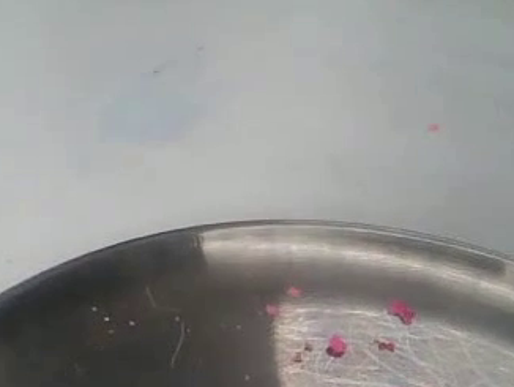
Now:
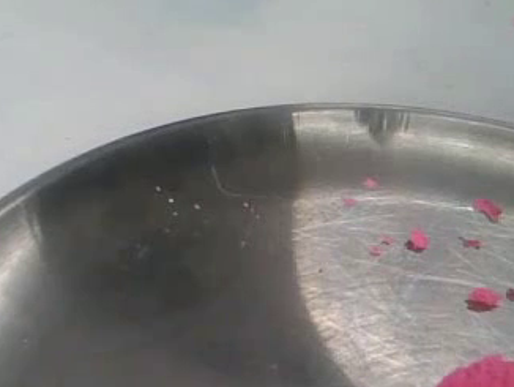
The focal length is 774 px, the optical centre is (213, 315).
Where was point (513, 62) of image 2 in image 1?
[426, 166]
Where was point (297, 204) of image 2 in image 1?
[226, 315]
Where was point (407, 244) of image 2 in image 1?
[327, 349]
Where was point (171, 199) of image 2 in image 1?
[107, 318]
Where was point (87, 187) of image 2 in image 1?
[25, 312]
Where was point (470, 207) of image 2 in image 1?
[385, 311]
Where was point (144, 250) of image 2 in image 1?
[80, 369]
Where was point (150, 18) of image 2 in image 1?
[90, 138]
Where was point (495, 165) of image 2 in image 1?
[406, 271]
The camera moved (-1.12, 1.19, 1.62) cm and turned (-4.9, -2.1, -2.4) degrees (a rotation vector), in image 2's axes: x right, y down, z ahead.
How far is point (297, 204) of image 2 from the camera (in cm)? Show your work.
Match in image 1: (226, 315)
Lens distortion: small
Corrected for the turn = (226, 315) rotated by (4.9, 2.1, 2.4) degrees = (256, 250)
Parallax in y = 250 - 204 = 46 px
Pixels from centre = 250 - 315 = -65 px
Depth = (focal length * move down - pixels from centre * move ahead) / parallax = (774 * 1.19 - (-65) * 1.62) / 46 = (921.06 - (-105.3)) / 46 = 1026.36 / 46 = 22.3 cm
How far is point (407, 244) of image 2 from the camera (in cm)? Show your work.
Match in image 1: (327, 349)
Lens distortion: small
Corrected for the turn = (327, 349) rotated by (4.9, 2.1, 2.4) degrees = (356, 288)
Parallax in x = 356 - 407 = -51 px
Pixels from centre = 356 - 213 = 143 px
Depth = (focal length * move right - pixels from centre * move ahead) / parallax = (774 * (-1.12) - 143 * 1.62) / (-51) = (-866.88 - 231.66) / (-51) = -1098.54 / (-51) = 21.5 cm
